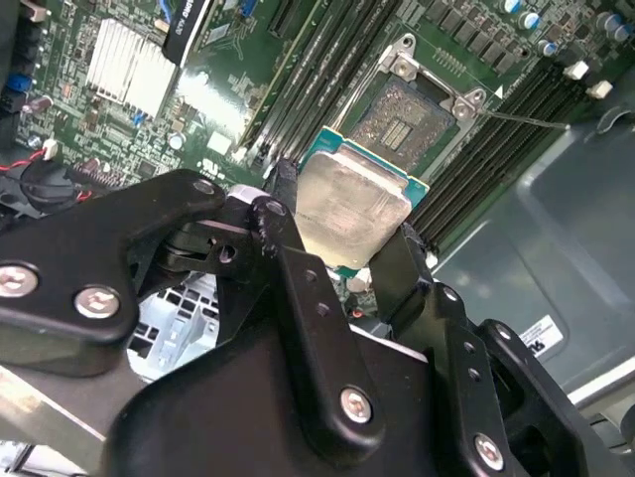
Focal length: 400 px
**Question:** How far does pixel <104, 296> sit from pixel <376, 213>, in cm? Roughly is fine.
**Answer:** 10

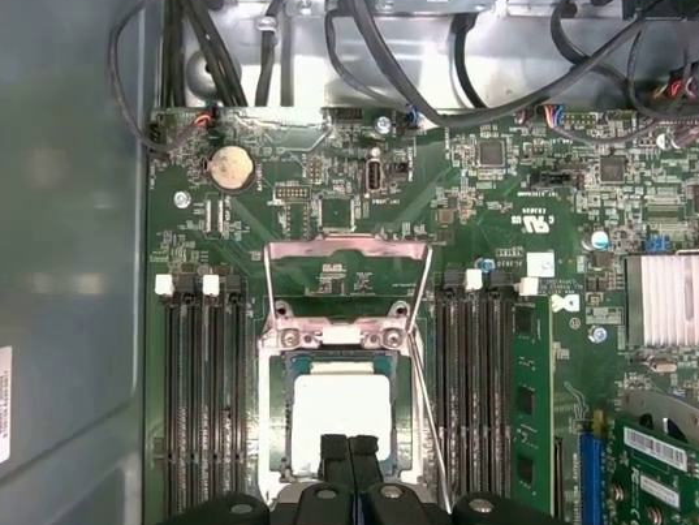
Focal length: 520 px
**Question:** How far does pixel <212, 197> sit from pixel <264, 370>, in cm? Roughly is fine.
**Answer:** 8

